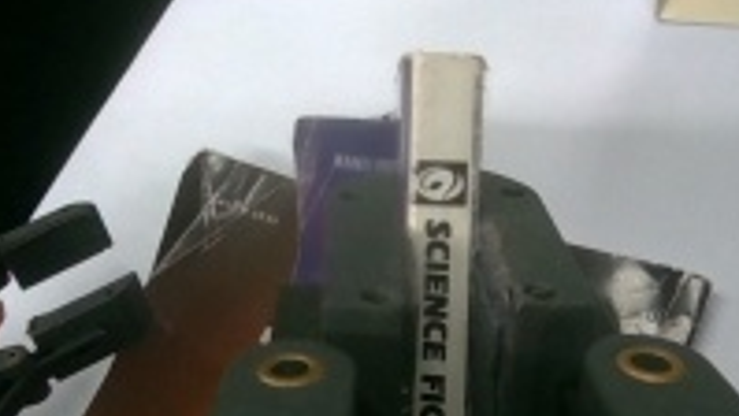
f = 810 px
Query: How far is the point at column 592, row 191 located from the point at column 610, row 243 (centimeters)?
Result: About 2.0cm.
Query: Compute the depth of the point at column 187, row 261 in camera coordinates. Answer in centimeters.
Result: About 33.0cm.
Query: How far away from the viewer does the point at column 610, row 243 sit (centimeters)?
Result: About 24.4cm.
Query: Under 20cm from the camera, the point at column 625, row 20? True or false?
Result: False.
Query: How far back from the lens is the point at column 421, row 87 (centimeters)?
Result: About 8.9cm.
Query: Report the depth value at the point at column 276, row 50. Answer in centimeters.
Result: About 38.4cm.
